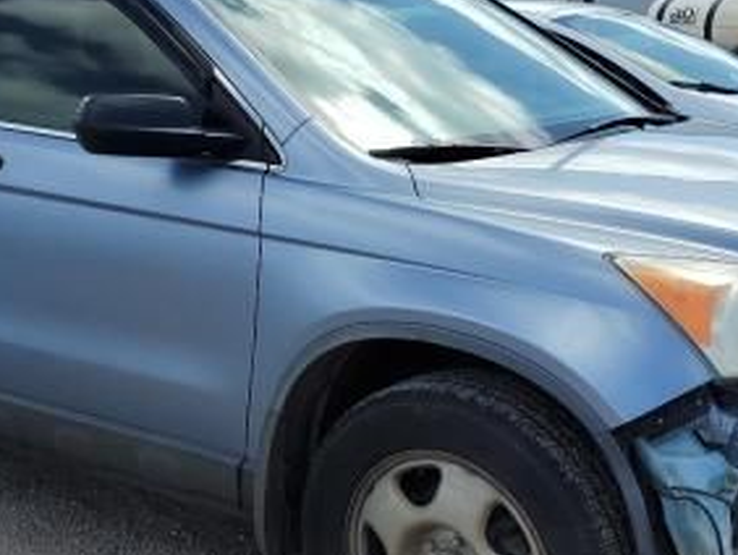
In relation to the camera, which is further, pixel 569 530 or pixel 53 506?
pixel 53 506

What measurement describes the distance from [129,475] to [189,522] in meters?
0.76

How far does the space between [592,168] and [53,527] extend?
2068 millimetres

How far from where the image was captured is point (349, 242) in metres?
2.90

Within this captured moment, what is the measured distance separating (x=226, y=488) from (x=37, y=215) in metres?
0.90

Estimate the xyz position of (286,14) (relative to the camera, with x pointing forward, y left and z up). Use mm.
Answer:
(3421, 218, 696)

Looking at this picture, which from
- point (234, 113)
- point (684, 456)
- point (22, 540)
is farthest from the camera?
point (22, 540)

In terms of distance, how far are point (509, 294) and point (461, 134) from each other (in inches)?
27.5

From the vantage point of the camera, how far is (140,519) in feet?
13.5

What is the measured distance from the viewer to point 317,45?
11.0 ft

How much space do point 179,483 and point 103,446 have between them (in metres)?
0.26

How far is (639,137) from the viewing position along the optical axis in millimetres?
3549

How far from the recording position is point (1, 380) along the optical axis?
3592 mm

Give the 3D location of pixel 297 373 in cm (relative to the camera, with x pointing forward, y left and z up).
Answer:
(298, 16, -22)

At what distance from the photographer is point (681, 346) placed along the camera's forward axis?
255cm

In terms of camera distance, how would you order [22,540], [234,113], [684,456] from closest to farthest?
[684,456] < [234,113] < [22,540]

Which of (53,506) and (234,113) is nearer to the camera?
(234,113)

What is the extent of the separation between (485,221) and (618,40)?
5.45m

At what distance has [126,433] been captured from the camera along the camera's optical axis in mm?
3326

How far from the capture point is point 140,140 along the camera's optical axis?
3.02 metres

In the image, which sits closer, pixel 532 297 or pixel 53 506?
pixel 532 297

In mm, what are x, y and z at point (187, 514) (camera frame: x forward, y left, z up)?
(4141, 576, -749)

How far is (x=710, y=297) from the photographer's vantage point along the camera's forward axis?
2592 mm
